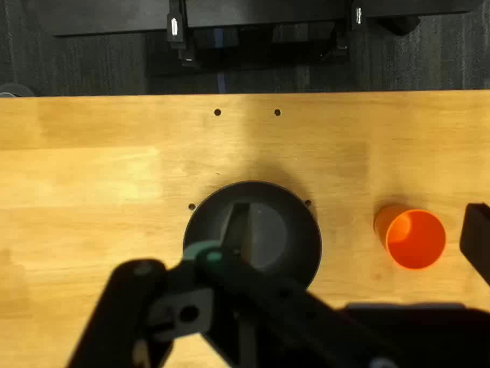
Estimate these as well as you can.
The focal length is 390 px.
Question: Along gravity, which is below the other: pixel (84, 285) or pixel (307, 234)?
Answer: pixel (84, 285)

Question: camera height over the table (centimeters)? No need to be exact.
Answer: 55cm

